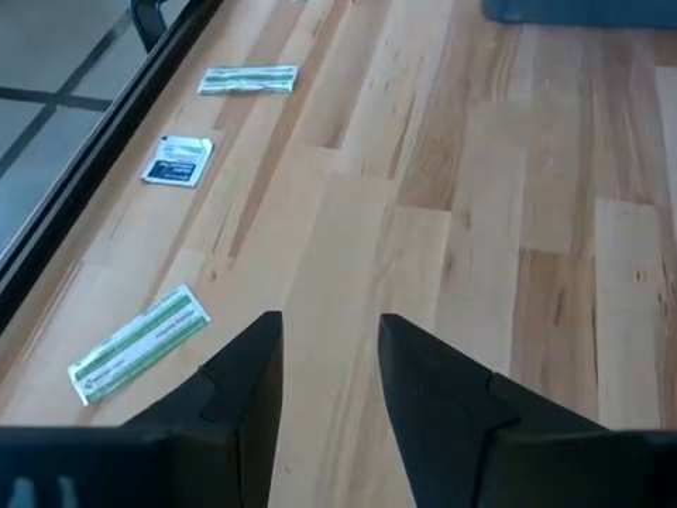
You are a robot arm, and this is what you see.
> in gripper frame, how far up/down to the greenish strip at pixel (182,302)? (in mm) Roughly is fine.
Down: 77 millimetres.
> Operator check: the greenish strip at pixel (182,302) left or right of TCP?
Left.
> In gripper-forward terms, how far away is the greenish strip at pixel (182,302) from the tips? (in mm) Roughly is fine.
181 millimetres.
